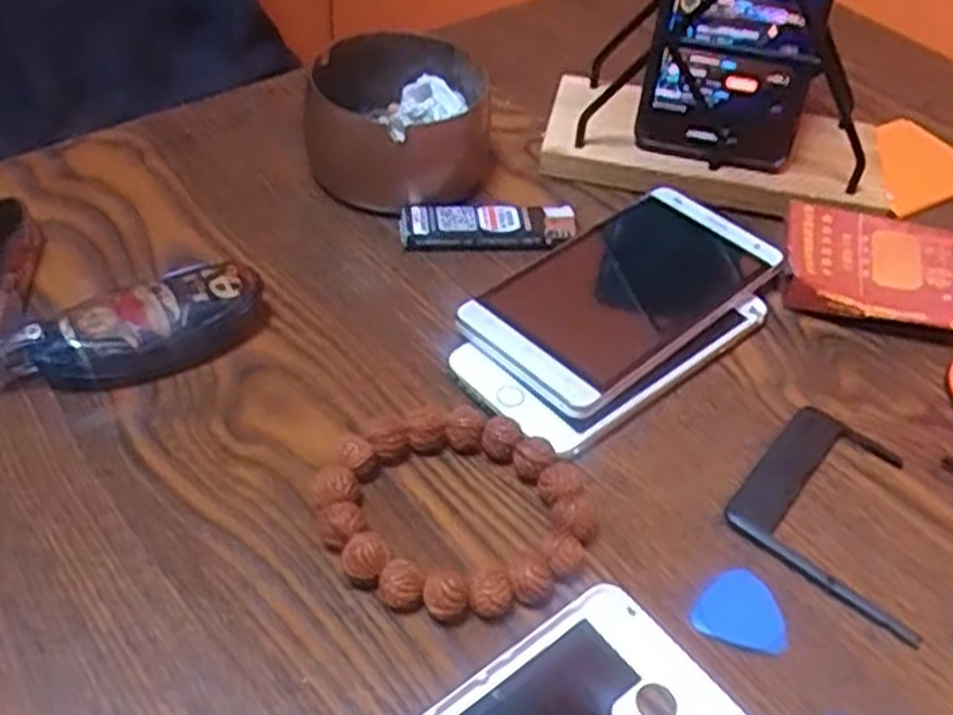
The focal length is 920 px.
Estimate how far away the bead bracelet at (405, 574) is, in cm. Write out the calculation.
Edge pixels: (315, 513), (595, 513)
Actual size ≈ 9.5 cm
Apparent size = 595 - 315 = 280 px
Depth = focal length · actual size / apparent size = 920 · 9.5 / 280 = 31.2 cm
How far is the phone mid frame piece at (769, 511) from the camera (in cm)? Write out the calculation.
Edge pixels: (723, 511), (921, 643)
Actual size ≈ 8.6 cm
Apparent size = √((921 - 723)² + (643 - 511)²) = 238 px
Depth = focal length · actual size / apparent size = 920 · 8.6 / 238 = 33.2 cm
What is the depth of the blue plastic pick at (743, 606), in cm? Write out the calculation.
Edge pixels: (688, 618), (784, 619)
Actual size ≈ 3.2 cm
Apparent size = √((784 - 688)² + (619 - 618)²) = 96 px
Depth = focal length · actual size / apparent size = 920 · 3.2 / 96 = 30.7 cm
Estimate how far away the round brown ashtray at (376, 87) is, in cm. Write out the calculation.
Edge pixels: (303, 122), (490, 122)
Actual size ≈ 9.0 cm
Apparent size = 490 - 303 = 187 px
Depth = focal length · actual size / apparent size = 920 · 9.0 / 187 = 44.3 cm
